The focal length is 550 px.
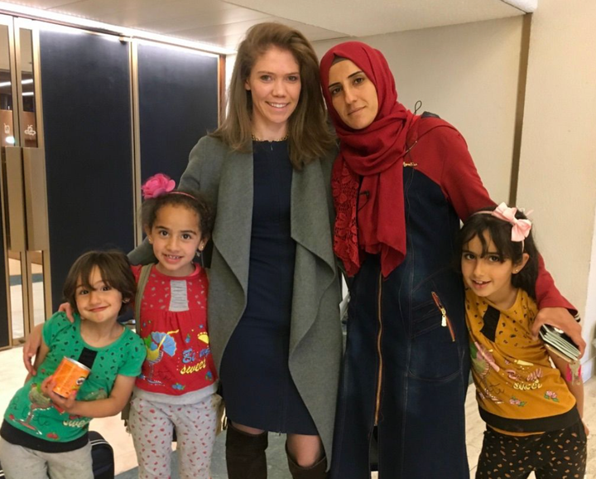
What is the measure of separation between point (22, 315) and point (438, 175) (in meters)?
3.06

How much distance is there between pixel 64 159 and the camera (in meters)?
3.49

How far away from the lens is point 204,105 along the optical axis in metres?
4.25

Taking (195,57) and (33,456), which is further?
(195,57)

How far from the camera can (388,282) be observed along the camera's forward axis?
1.38 metres

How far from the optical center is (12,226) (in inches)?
130

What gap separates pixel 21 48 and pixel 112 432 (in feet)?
7.37

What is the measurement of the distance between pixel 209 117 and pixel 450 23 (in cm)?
209

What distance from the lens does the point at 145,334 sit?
149cm

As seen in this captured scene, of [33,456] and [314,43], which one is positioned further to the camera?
[314,43]

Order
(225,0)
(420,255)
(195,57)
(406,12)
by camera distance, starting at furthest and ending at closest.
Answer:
(195,57) → (406,12) → (225,0) → (420,255)

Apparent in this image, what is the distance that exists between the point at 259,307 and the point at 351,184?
0.40 meters

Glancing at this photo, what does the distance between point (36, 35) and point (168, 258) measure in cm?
252

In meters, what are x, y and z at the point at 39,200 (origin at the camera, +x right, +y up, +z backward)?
(-1.57, 0.24, -3.36)

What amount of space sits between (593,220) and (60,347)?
91.7 inches

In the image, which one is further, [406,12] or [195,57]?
[195,57]

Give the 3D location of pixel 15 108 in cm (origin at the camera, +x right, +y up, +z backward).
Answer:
(-165, 77, -324)

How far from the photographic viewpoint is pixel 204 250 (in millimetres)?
1612

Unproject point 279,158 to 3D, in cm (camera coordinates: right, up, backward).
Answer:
(-5, 22, -150)

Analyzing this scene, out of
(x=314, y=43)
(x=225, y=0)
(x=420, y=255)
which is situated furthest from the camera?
(x=314, y=43)

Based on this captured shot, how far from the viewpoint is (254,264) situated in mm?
1463

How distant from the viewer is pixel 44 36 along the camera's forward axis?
130 inches

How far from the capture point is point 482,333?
1434 mm
